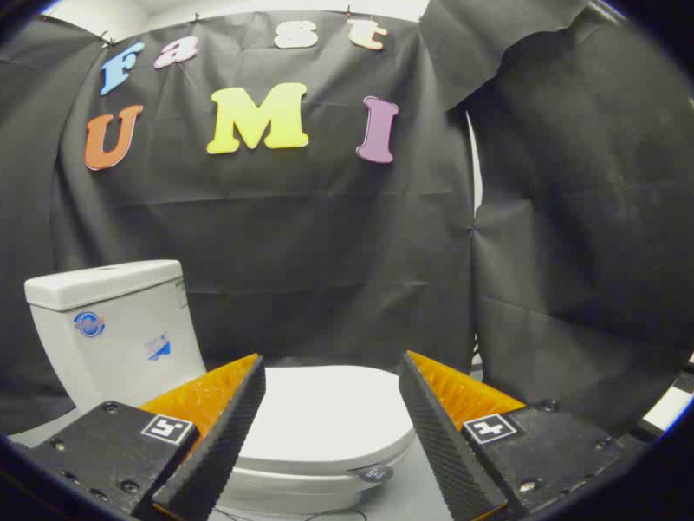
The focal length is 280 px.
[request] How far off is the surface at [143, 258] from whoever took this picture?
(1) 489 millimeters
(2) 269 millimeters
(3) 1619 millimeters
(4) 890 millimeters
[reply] 4
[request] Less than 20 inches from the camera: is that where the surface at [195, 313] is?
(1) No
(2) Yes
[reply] 1
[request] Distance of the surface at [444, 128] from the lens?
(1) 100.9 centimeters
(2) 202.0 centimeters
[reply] 1
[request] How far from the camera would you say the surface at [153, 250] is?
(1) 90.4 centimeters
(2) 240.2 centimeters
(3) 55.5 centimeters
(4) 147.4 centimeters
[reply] 1
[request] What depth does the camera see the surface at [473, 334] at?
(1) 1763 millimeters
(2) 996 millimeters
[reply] 2
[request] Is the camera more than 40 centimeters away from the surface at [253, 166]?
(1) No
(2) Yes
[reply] 2
